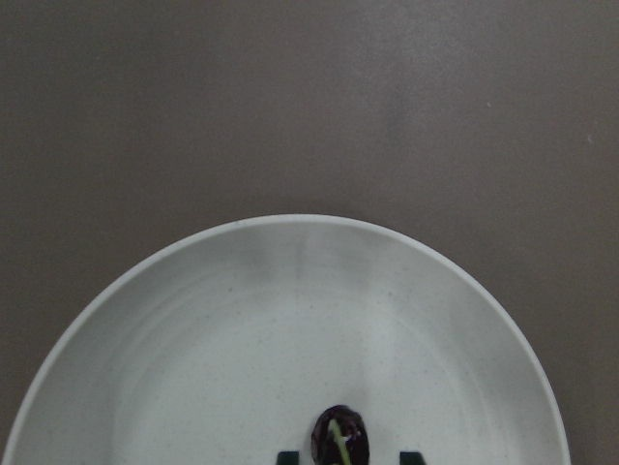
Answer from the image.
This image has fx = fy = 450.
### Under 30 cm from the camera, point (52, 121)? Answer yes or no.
yes

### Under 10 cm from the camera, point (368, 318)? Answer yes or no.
no

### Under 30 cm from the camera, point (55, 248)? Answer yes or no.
yes

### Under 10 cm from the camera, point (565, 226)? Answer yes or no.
no

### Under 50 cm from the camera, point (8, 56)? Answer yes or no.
yes

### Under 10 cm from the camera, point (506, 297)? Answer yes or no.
no

